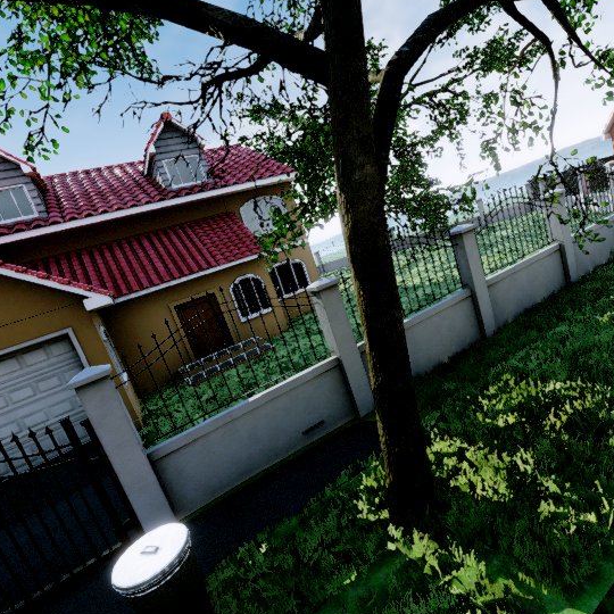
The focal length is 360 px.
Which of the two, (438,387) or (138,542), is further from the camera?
(438,387)

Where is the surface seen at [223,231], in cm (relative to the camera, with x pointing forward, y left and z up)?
(1494, 333, 302)

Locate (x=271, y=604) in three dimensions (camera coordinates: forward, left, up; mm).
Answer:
(3488, 345, -2914)

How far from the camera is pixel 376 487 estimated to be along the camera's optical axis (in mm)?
4423

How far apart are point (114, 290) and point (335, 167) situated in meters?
10.7

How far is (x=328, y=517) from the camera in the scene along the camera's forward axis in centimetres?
415

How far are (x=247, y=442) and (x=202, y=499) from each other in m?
1.00

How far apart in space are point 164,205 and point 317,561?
44.3ft

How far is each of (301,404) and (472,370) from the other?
3.36 meters

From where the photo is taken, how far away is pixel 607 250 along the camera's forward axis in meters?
10.6

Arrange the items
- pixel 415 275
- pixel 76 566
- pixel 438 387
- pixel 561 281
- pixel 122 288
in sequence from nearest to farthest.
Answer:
pixel 76 566 < pixel 438 387 < pixel 561 281 < pixel 122 288 < pixel 415 275

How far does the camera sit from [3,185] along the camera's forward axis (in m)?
12.7

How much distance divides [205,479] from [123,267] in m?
9.73

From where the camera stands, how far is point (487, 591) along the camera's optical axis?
9.70 feet

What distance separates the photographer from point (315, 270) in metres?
17.8

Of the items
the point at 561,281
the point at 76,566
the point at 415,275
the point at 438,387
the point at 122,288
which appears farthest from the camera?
the point at 415,275

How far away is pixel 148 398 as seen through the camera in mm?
11550

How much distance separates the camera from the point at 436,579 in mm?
3198

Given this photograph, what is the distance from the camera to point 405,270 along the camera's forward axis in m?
20.4

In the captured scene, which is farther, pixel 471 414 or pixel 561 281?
pixel 561 281

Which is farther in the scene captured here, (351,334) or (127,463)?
(351,334)

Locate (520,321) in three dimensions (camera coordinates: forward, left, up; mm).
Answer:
(8244, -4983, -340)

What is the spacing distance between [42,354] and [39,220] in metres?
6.95
